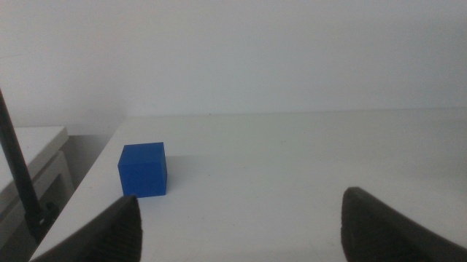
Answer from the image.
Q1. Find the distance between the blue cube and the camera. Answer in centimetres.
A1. 39.5

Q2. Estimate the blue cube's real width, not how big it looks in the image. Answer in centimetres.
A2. 5.4

